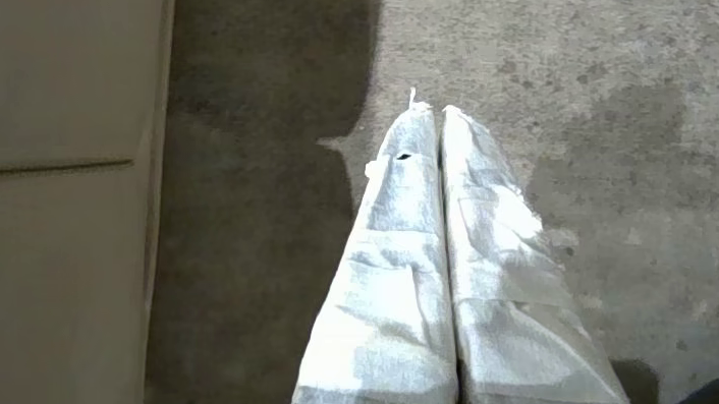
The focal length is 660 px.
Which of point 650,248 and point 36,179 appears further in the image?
point 650,248

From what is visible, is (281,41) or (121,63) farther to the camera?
(281,41)

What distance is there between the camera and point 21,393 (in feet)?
0.900

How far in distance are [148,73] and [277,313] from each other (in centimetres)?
26.6

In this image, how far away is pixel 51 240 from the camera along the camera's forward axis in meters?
0.296

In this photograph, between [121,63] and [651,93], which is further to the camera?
[651,93]

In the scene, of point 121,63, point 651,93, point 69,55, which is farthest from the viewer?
point 651,93

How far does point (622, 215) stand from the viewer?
561 millimetres

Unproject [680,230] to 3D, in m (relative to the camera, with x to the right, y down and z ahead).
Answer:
(0.273, 0.024, 0.560)

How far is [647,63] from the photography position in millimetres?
549

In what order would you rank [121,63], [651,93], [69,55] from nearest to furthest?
[69,55], [121,63], [651,93]

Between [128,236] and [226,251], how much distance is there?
0.629 feet

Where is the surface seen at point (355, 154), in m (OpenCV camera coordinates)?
(-0.004, -0.041, 0.567)

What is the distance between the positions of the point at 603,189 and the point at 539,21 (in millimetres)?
153

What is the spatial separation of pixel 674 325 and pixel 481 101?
0.253 metres

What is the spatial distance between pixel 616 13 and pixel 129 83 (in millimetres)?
403

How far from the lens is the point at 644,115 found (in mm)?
553

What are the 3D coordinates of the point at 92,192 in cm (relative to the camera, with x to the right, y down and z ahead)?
(-13.5, -0.5, 33.6)

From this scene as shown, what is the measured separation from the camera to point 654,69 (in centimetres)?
54.9

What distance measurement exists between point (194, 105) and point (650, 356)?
44.7cm

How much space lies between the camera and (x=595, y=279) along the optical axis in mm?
567

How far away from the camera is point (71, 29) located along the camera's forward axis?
0.272 meters

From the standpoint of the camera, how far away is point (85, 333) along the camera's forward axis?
0.333m
